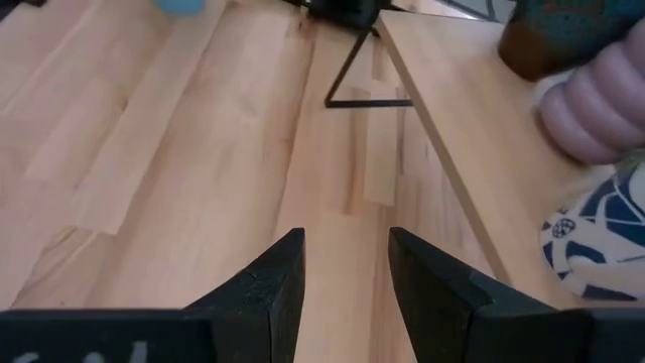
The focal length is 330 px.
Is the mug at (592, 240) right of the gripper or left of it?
Confirmed: right.
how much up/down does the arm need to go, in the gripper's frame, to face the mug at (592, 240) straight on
Shift 1.9 in down to line up.
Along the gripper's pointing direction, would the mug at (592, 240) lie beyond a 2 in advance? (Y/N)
Y
